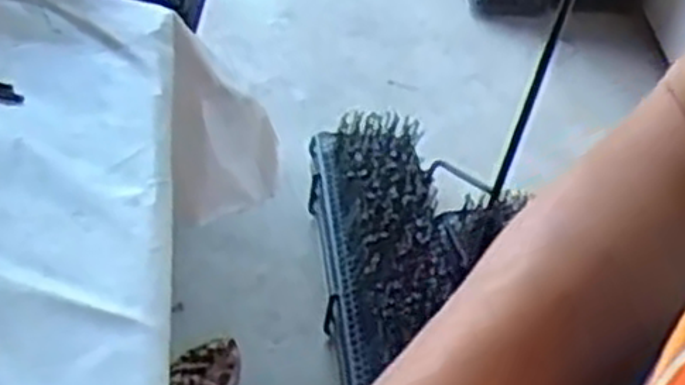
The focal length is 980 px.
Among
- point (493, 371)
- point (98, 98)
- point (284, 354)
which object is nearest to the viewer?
point (493, 371)

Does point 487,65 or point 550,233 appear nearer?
point 550,233

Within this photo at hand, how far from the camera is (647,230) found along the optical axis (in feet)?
1.092

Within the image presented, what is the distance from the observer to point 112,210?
60.0 centimetres

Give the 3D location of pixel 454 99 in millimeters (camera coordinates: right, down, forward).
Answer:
(187, -157, 1671)

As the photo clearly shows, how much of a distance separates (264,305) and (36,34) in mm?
619

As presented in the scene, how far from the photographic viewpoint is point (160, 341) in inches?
20.85

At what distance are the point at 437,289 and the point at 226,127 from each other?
399 millimetres

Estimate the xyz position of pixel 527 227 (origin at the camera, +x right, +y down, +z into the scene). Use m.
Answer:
(0.063, 0.012, 0.341)

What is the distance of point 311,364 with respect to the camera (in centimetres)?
120.2

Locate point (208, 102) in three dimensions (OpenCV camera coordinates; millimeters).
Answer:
(-114, -77, 828)

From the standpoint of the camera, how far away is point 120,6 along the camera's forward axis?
765mm

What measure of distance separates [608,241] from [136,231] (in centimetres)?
33.0

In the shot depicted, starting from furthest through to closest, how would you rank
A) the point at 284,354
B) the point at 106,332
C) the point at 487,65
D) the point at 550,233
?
the point at 487,65 > the point at 284,354 > the point at 106,332 > the point at 550,233

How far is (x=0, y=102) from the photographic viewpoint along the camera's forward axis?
25.97 inches

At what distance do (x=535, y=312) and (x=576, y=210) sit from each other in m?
0.041

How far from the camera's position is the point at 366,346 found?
1122mm

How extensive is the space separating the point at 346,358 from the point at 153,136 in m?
0.586

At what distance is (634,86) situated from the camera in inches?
68.35

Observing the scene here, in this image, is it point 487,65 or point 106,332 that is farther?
point 487,65

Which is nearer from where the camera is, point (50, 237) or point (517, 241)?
point (517, 241)

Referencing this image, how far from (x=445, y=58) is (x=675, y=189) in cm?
144.5

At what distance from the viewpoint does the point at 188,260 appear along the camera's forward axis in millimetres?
1263
